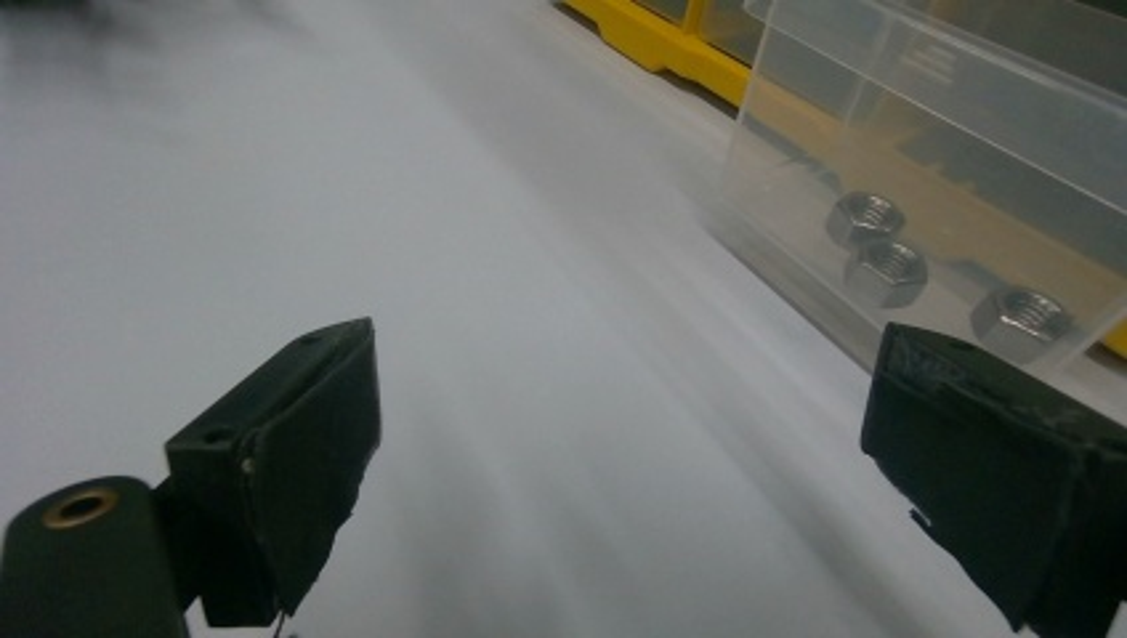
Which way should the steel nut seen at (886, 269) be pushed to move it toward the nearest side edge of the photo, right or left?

right

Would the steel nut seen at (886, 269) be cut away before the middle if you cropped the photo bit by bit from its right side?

yes

